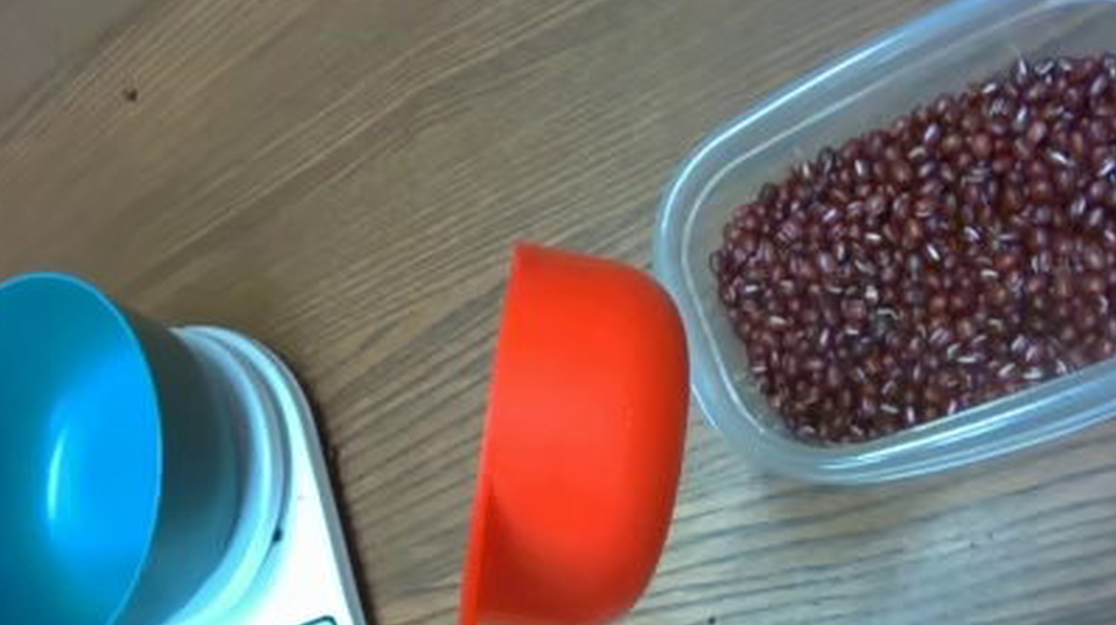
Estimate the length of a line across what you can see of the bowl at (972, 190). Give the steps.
Physical size ≈ 12.2 cm
Endpoints: (893, 31), (1090, 425)
Size in pixels = sqrt((1090 - 893)^2 + (425 - 31)^2) = 441 px
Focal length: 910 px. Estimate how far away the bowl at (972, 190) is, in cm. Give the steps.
Depth = focal length * physical size / size in pixels = 910 * 12.2 / 441 = 25.2 cm
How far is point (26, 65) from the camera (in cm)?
54.3
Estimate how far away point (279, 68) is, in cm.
46.6
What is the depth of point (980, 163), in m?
0.27
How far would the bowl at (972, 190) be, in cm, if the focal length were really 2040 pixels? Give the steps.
Depth = focal length * physical size / size in pixels = 2040 * 12.2 / 441 = 56.4 cm
